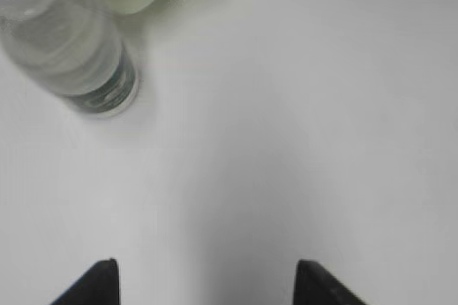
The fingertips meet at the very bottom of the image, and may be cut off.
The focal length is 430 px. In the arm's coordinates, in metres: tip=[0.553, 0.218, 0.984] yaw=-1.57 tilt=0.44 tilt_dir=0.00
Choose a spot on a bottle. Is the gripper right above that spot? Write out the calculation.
Bottle: at (53, 26)
Spot straight below the gripper: (200, 243)
Error right in the picture ≈ -0.075 m
Error up in the picture ≈ 0.116 m
Picture right, in the arm's axes = (cos(yaw), sin(yaw)) = (cos(-1.57), sin(-1.57)) = (0.001, -1.000)
Picture up, in the arm's axes = (-sin(yaw), cos(yaw)) = (1.000, 0.001)
Move = error right × picture right + error up × picture up = -0.075 × (0.001, -1.000) + 0.116 × (1.000, 0.001) = (0.116, 0.075) m
Target = tip + move = (0.553, 0.218) + (0.116, 0.075) = (0.669, 0.293) m
Length of the move = √(0.116² + 0.075²) = 0.138 m
Lined up (within 0.02 m)? 0.138 ≥ 0.02, so no
